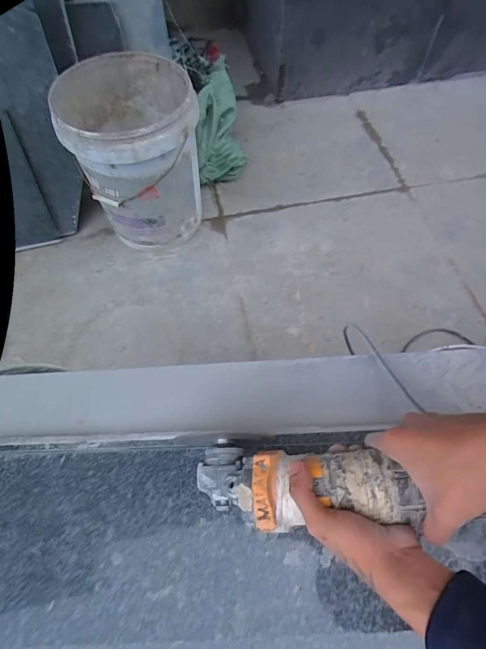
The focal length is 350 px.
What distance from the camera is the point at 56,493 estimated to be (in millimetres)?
400

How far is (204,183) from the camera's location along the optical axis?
1117mm

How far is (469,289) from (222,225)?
28.28 inches

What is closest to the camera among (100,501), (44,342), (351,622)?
(351,622)

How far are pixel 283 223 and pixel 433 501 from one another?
0.927 meters

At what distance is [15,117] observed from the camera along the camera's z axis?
0.909m

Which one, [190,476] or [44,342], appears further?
[44,342]

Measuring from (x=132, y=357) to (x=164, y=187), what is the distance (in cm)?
42.1

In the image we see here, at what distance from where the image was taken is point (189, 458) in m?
0.410

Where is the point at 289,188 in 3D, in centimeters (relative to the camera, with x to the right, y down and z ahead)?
(15.1, -44.7, 115.5)

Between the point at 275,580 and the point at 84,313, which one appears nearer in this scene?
the point at 275,580

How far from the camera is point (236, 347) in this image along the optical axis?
0.871 m

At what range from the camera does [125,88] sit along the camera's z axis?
0.926 metres

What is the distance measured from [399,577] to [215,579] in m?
0.189

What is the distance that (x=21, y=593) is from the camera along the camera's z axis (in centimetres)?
35.4

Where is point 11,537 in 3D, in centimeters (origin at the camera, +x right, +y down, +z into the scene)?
(-25.0, 22.9, 37.9)

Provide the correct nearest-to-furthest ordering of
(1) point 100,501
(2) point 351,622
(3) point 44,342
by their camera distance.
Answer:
(2) point 351,622
(1) point 100,501
(3) point 44,342

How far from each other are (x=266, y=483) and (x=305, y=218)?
92.3 cm

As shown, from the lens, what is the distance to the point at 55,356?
34.46 inches

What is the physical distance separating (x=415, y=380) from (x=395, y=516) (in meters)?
0.226

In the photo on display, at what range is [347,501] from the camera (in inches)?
11.83

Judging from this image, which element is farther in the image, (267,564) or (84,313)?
(84,313)

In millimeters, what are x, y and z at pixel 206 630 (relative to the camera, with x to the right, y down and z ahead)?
(-36, 297, 341)
